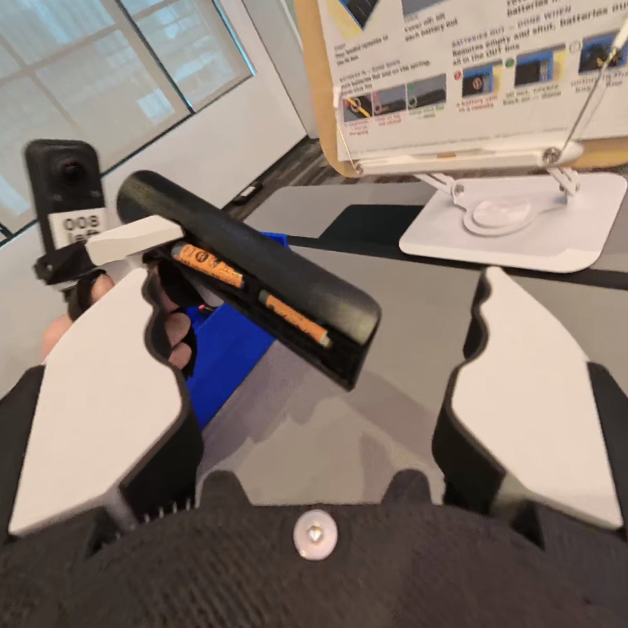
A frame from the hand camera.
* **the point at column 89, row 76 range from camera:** 2.37 meters
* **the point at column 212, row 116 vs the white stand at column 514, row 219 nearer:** the white stand at column 514, row 219
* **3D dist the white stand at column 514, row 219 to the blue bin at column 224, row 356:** 0.37 meters
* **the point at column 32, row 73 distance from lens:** 2.18 meters
